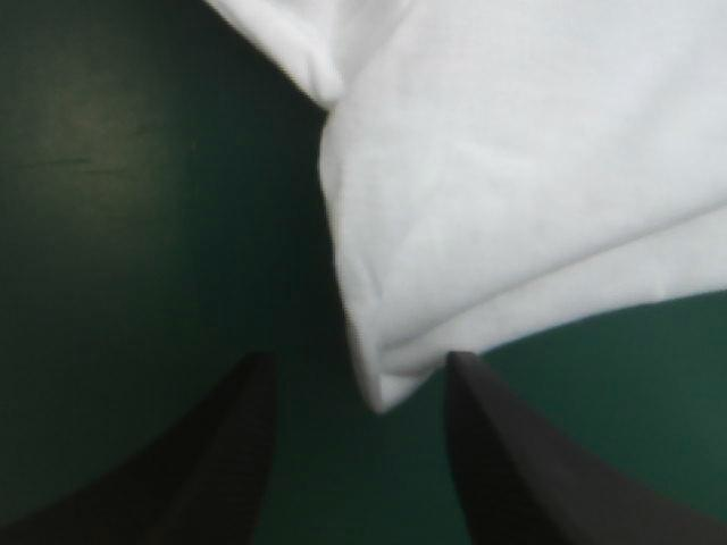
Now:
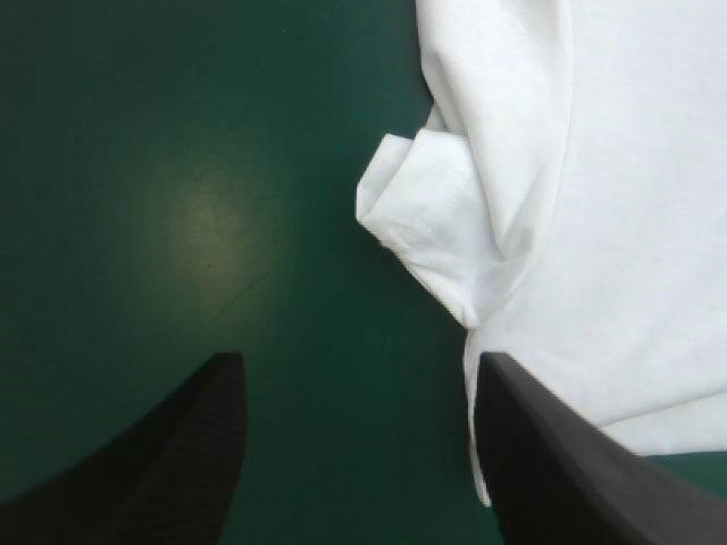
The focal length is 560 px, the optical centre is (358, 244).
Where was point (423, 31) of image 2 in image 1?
out of view
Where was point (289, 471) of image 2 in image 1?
[51, 402]
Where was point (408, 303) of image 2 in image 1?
[217, 78]
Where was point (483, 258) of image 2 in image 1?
out of view
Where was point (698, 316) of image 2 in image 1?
out of view
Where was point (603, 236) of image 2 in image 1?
out of view
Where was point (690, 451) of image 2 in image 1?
[698, 293]
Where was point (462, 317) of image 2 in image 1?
[315, 82]
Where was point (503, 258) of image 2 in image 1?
out of view
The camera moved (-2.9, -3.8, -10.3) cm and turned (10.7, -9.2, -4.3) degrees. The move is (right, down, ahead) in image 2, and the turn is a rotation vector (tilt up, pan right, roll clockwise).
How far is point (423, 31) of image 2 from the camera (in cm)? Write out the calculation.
Same point in image 1: out of view, so can't triangulate
Depth by eye: about 20.2 cm
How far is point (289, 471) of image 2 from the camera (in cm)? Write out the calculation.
Same point in image 1: (51, 402)
Lens distortion: small
With the camera's turn undone = (51, 402) rotated by (-10.7, 9.2, 4.3) degrees = (129, 485)
Shift in x = 129 - 289 = -160 px
Pixels from centre = 129 - 358 = -229 px
Depth = (focal length * move right - pixels from centre * move ahead) / shift = (560 * (-2.9) - (-229) * (-10.3)) / (-160) = (-1624 - 2358.7) / (-160) = -3982.7 / (-160) = 24.9 cm
